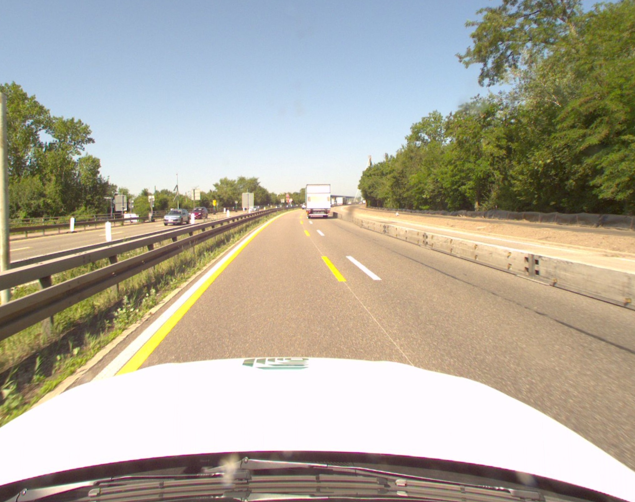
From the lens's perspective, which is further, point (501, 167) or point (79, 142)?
point (79, 142)

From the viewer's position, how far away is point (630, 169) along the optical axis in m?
17.9

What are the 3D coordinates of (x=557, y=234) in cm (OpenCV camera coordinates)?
(880, -72, 1635)

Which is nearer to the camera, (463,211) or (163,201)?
(463,211)

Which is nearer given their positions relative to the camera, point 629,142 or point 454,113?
point 629,142

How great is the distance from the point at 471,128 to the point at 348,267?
27.5 metres

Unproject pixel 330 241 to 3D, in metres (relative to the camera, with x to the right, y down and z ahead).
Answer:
(0.41, -0.39, 16.12)

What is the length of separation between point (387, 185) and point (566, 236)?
5149 cm

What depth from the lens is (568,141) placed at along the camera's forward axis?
2194 cm

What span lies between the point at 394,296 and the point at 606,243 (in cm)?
1012

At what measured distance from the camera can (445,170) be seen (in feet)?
126

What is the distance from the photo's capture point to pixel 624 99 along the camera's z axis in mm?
19410

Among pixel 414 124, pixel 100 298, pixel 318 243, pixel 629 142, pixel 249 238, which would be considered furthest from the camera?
pixel 414 124

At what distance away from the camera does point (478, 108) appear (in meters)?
31.8

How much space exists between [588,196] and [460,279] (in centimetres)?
1863

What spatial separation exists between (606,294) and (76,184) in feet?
171

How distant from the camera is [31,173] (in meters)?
48.0

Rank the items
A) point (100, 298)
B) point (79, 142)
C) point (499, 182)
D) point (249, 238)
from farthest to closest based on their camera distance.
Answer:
point (79, 142)
point (499, 182)
point (249, 238)
point (100, 298)

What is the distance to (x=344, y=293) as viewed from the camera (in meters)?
7.07

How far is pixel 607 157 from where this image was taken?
18.4m

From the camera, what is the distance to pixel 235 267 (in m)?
9.74

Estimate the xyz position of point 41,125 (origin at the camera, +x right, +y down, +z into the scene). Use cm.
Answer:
(-3651, -1612, 4825)

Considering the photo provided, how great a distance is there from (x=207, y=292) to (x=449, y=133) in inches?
1220
